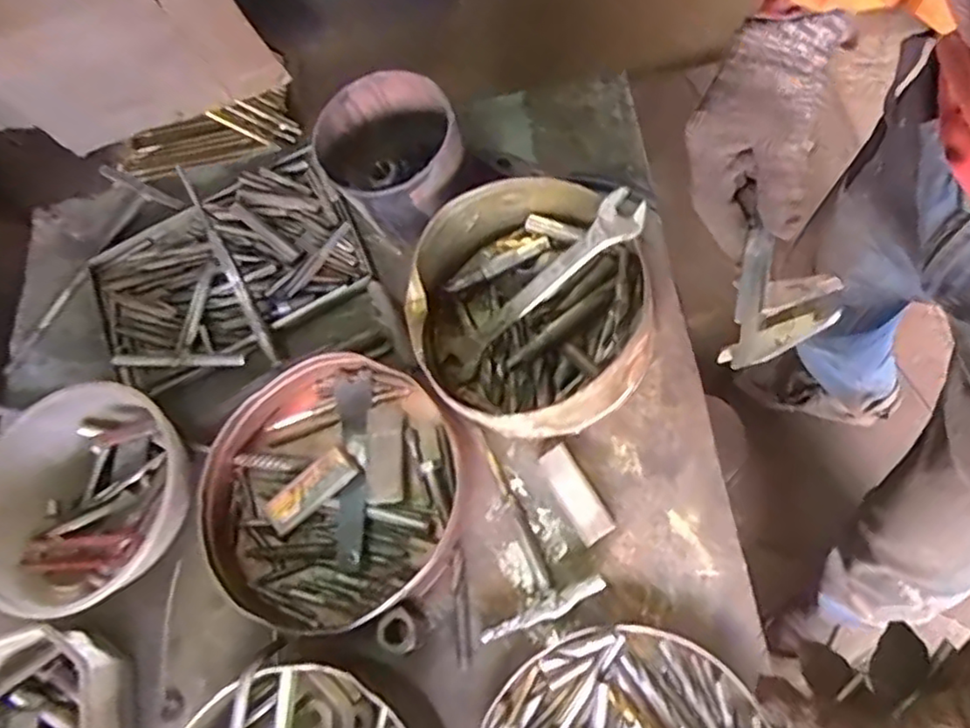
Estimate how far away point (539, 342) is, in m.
0.481
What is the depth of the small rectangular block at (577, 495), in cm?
51.3
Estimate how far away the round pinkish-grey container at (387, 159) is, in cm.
58.0
